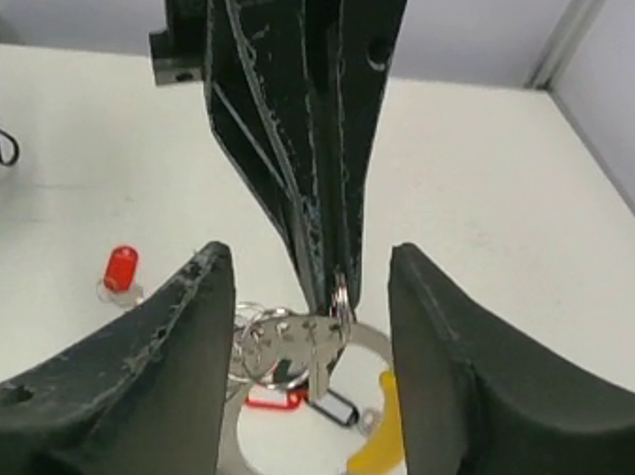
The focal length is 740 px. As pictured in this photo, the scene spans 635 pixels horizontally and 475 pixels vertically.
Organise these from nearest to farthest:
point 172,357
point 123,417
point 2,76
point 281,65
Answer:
point 123,417 < point 172,357 < point 281,65 < point 2,76

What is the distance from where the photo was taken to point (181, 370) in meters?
0.092

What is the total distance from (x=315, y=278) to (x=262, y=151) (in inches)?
1.62

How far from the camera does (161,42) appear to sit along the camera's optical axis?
237mm

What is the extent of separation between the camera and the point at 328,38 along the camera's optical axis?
0.191 metres

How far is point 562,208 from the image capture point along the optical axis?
0.826m

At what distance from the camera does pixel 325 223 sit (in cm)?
21.0

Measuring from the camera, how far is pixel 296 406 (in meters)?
0.564

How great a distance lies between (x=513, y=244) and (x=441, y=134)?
0.170 m

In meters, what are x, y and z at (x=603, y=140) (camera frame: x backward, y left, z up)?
(-0.939, -0.371, 0.126)

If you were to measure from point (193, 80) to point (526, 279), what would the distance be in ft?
1.826

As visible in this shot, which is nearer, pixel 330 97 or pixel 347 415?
pixel 330 97

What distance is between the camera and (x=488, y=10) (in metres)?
0.938

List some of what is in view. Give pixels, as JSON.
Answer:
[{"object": "yellow tag", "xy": [374, 442]}]

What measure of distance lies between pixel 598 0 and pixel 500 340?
95.9 centimetres

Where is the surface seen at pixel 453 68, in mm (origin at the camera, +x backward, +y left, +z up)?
(-1005, -189, 235)

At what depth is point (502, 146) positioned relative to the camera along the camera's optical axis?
87.8 cm
